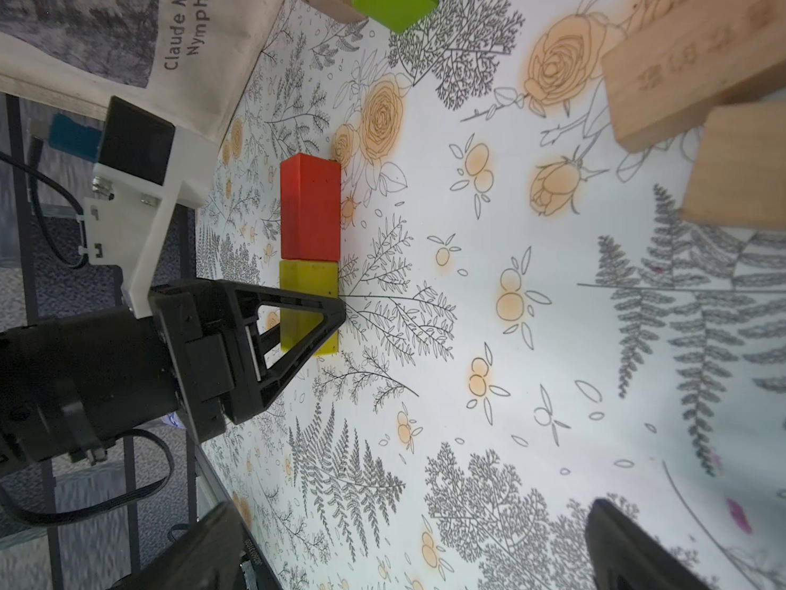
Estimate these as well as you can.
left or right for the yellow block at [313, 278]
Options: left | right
left
